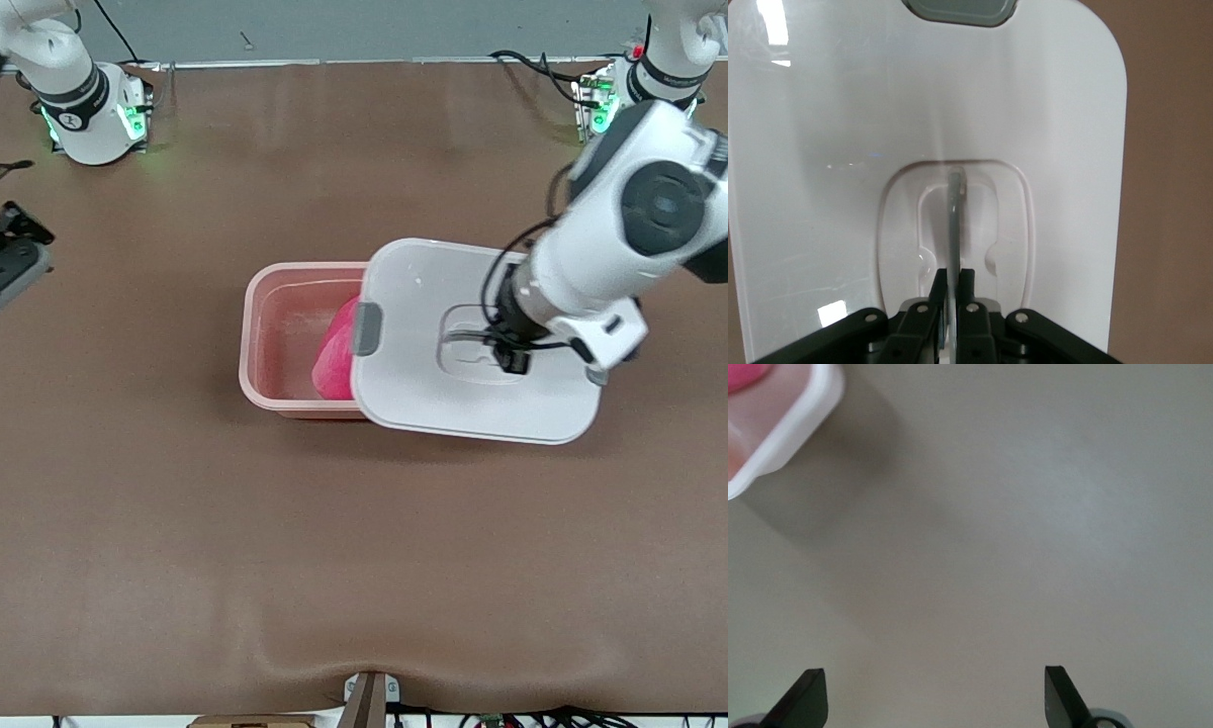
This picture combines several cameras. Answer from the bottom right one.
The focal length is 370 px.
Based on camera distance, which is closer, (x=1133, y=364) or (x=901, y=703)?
(x=1133, y=364)

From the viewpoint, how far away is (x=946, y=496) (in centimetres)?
53.1

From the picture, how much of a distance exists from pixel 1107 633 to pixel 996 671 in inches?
7.25

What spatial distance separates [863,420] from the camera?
503mm

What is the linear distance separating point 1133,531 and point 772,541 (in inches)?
20.98

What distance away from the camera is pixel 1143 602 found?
1.867 ft

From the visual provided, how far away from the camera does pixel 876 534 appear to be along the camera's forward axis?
21.45 inches

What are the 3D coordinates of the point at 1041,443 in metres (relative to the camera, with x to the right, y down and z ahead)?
(0.097, -0.142, 0.511)

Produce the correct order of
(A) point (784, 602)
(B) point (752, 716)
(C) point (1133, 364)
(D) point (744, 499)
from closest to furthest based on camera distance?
(C) point (1133, 364)
(D) point (744, 499)
(A) point (784, 602)
(B) point (752, 716)

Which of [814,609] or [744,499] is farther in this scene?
[814,609]

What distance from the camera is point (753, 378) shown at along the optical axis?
18.46 inches

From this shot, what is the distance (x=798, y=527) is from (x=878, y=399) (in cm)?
22.2

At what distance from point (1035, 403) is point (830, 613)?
1.433ft

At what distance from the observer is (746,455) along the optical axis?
0.507 metres

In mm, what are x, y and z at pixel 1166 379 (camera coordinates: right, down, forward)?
(259, -220, 489)

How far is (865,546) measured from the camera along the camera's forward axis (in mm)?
550

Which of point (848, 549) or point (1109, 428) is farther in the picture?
point (848, 549)

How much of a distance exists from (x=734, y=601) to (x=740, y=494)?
171 mm

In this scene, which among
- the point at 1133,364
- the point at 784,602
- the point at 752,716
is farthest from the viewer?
the point at 752,716

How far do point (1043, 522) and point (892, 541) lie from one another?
223 mm

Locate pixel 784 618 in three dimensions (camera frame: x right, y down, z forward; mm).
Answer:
(-295, 115, 579)

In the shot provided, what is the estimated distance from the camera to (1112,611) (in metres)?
0.573

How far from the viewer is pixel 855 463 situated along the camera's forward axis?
51.8 centimetres
